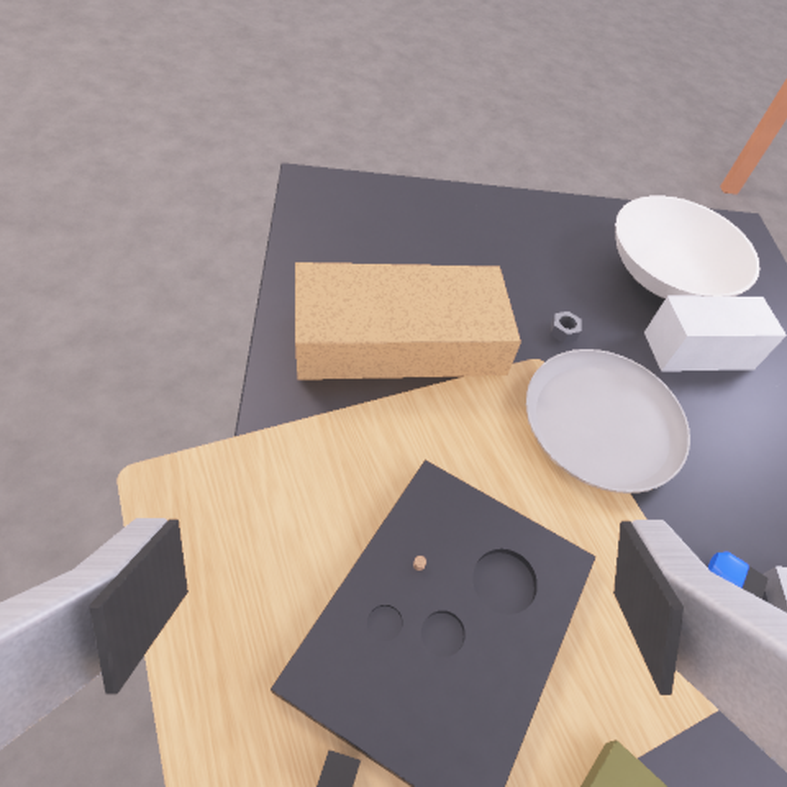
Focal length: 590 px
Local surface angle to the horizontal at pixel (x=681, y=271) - 0 deg
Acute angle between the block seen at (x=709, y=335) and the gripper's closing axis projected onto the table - 9 deg
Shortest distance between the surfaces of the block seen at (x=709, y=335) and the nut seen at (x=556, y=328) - 2.7 inches
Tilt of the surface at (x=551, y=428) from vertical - 90 deg
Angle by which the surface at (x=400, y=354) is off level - 90 deg
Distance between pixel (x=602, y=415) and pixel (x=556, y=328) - 3.7 inches
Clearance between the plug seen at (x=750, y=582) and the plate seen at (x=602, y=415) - 2.4 inches
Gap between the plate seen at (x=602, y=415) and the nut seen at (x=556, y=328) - 0.8 inches
